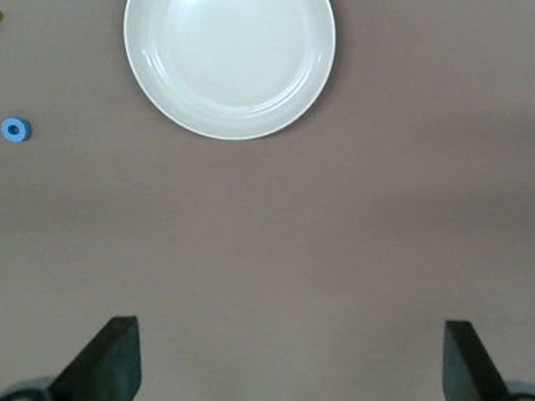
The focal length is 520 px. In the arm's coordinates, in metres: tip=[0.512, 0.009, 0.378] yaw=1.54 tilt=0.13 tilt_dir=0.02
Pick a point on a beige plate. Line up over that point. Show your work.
Beige plate: pixel (229, 34)
Going straight down, the gripper lands at: (313, 109)
Gap right in the picture ≈ -0.080 m
Gap up in the picture ≈ 0.077 m
Picture right, in the arm's axes = (cos(yaw), sin(yaw)) = (cos(1.54), sin(1.54)) = (0.031, 1.000)
Picture up, in the arm's axes = (-sin(yaw), cos(yaw)) = (-1.000, 0.031)
Move = gap right × picture right + gap up × picture up = -0.080 × (0.031, 1.000) + 0.077 × (-1.000, 0.031) = (-0.079, -0.078) m
Target = tip + move = (0.512, 0.009) + (-0.079, -0.078) = (0.433, -0.069) m
Distance to move = √((-0.079)² + (-0.078)²) = 0.111 m
Lined up already (within 0.02 m)? 0.111 ≥ 0.02, so no
